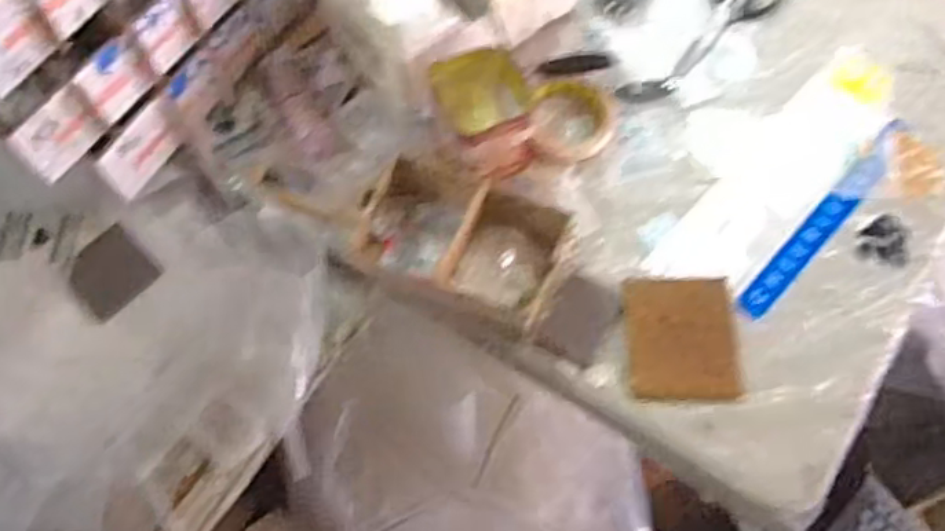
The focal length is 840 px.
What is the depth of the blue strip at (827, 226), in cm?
80.5
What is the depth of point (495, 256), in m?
0.74
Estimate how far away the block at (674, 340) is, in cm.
75.9
